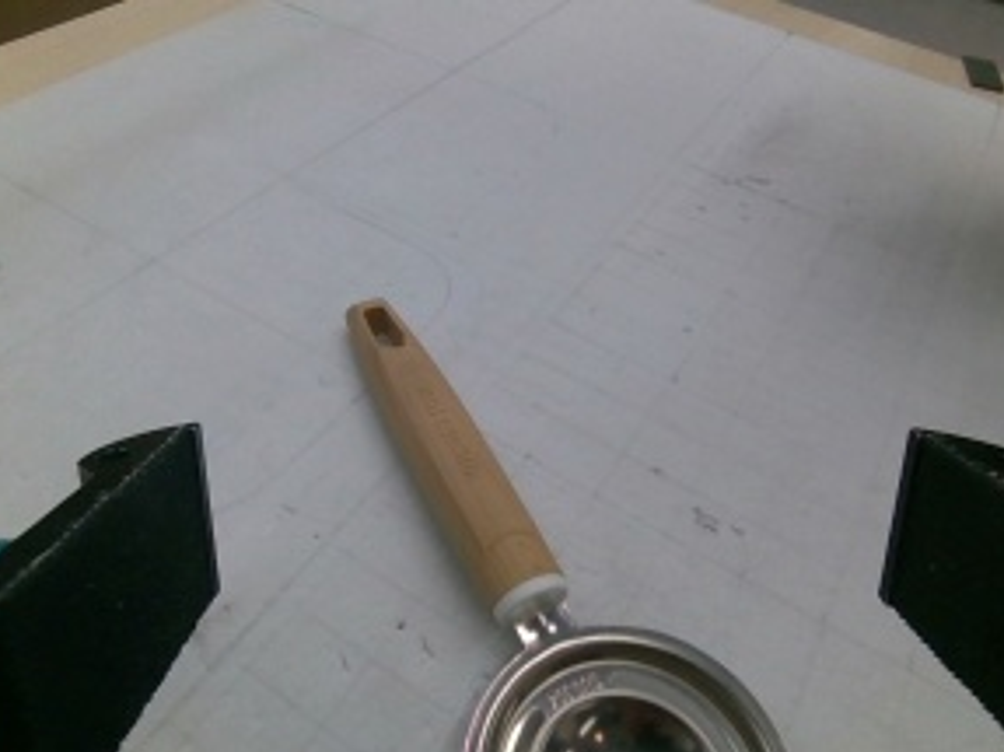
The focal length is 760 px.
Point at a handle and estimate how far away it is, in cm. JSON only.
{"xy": [491, 526], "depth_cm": 19.6}
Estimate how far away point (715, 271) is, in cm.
30.8
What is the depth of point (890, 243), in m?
0.334
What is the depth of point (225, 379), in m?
0.242
